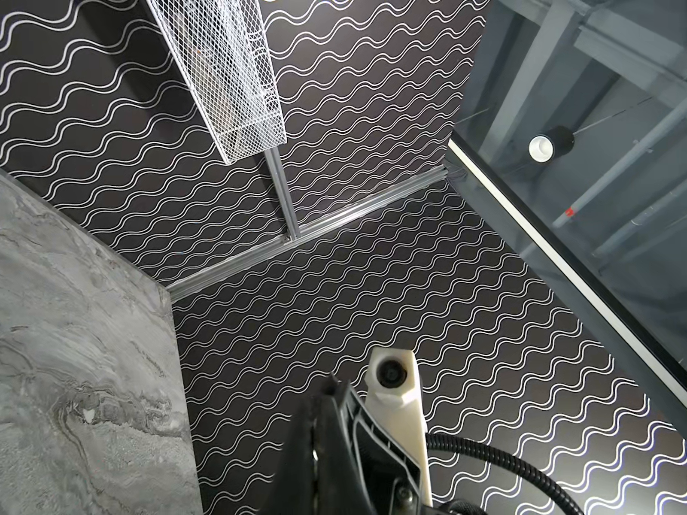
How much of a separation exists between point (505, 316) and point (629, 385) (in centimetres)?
25.0

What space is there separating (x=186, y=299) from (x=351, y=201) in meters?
0.576

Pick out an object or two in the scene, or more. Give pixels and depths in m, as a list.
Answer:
- white basket (233, 75): 0.341 m

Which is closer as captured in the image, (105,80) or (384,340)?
(105,80)

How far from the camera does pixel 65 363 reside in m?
0.374

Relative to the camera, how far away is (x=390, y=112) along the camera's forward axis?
27.94 inches

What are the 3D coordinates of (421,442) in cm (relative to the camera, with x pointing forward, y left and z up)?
(18.9, -4.7, -10.6)

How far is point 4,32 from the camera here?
29.8 centimetres

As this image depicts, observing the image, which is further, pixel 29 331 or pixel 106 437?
pixel 106 437

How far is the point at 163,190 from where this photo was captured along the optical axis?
57.0 centimetres

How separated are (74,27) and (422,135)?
0.768 m

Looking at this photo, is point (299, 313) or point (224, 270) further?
point (224, 270)

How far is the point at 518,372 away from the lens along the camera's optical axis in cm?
71.1

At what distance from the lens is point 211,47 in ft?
1.089

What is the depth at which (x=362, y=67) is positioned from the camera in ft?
1.887

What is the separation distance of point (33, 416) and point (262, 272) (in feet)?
1.883

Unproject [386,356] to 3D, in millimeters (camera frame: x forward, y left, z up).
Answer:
(220, -31, -68)

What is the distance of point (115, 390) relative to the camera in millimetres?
450
